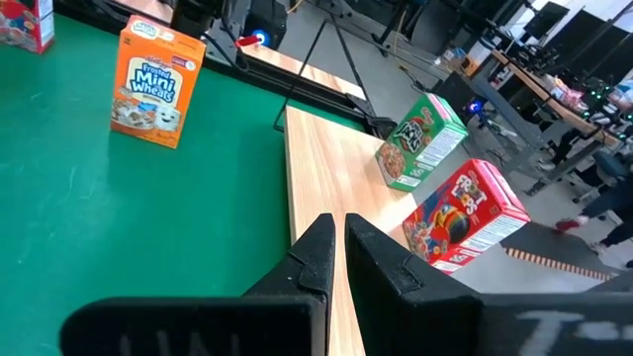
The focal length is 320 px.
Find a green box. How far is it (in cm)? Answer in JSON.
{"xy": [429, 133], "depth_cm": 40.6}
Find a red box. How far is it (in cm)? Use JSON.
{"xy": [471, 213], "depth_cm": 32.5}
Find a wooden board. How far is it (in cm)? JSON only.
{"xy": [337, 186], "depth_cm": 41.0}
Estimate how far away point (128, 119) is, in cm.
34.9
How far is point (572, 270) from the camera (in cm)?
235.3
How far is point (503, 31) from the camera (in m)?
3.519
